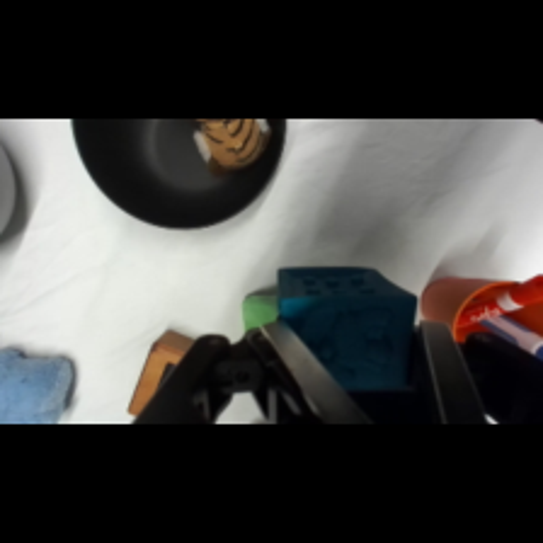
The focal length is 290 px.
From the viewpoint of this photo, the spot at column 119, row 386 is 33.9cm away.
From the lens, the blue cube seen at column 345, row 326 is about 11.8cm away.
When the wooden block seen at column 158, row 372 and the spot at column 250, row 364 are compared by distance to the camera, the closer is the spot at column 250, row 364.
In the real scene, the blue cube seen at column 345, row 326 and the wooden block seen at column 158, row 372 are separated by 24.4cm, point to point.
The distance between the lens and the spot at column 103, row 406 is 34.2cm.
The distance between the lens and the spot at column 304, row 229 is 31.0cm.
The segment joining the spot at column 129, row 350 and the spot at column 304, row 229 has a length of 23.9cm.
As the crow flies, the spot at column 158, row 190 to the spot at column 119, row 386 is 22.8cm.
